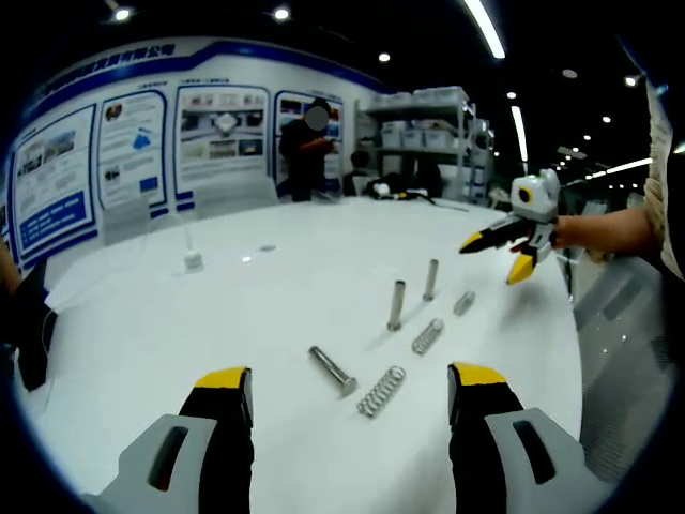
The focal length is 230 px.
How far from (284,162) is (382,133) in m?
1.400

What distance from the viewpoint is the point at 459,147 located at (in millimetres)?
1854

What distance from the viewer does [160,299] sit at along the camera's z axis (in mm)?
268

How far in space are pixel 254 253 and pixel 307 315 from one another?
0.834ft

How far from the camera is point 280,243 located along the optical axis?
51.6 centimetres

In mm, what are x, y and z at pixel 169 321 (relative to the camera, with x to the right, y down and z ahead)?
(-231, 78, 225)

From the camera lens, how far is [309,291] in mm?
318

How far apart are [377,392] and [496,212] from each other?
1.529 m

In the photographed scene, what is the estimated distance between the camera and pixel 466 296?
0.931 ft

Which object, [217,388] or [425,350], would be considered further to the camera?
[425,350]

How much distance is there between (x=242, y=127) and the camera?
5.573ft

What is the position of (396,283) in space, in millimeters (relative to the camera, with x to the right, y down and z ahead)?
(51, 21, 226)

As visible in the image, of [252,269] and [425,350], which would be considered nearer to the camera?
[425,350]

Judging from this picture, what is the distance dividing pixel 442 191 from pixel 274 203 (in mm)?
1905

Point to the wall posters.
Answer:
[135, 139]

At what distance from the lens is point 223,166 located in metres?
1.724

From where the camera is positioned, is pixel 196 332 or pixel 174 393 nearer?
pixel 174 393

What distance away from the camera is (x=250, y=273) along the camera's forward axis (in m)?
0.367
